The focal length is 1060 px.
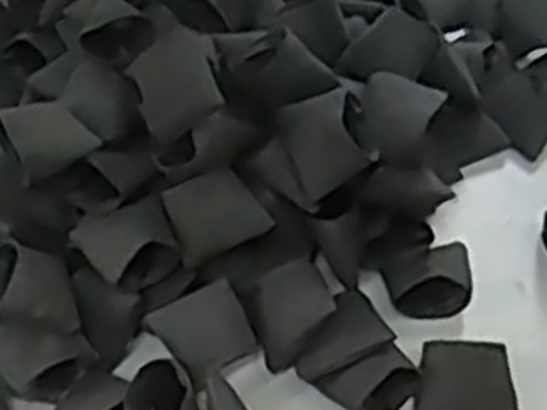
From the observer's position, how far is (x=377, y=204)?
48.7 cm

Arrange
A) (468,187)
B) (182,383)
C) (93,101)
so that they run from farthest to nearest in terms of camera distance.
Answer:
(468,187) > (93,101) > (182,383)

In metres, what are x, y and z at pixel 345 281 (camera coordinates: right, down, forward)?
(0.033, 0.035, 0.484)

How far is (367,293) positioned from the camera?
487 millimetres

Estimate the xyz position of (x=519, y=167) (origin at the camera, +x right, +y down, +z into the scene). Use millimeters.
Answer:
(124, -19, 553)

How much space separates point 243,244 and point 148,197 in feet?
0.162

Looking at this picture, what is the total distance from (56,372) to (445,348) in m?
0.166

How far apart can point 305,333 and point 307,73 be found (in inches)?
4.53

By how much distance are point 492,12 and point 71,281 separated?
283 mm

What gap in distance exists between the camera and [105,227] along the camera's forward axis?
452 millimetres

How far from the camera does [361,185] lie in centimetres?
48.3

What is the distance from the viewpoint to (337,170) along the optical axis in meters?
0.454

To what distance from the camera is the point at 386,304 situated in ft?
1.586

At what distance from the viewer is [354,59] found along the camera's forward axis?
20.12 inches

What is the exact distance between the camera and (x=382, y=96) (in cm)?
46.8

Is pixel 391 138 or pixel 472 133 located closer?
pixel 391 138

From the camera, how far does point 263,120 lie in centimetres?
48.3

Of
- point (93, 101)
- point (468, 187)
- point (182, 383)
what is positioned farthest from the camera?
point (468, 187)

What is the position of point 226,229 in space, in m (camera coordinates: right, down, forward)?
(-0.021, 0.011, 0.461)

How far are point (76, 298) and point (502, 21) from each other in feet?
0.930

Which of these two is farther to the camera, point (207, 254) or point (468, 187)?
point (468, 187)

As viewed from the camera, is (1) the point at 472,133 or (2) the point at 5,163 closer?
(2) the point at 5,163

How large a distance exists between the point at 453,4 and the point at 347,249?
0.193m
